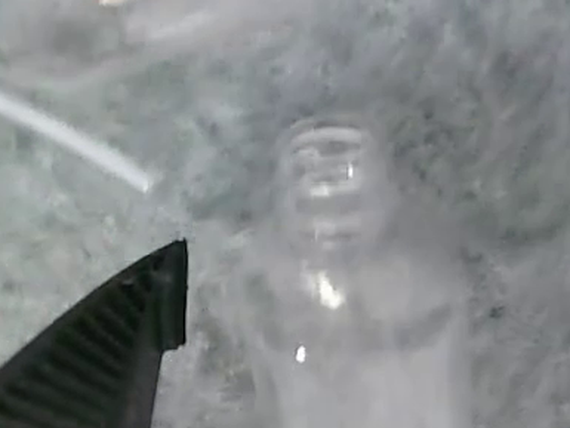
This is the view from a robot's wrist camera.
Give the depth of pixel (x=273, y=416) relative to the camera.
17.4cm
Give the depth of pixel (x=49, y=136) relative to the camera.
13.1cm
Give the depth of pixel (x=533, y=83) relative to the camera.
12.8cm
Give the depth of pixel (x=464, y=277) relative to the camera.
15.1cm
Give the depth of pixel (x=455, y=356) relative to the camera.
16.3cm
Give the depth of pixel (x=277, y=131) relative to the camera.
13.3cm
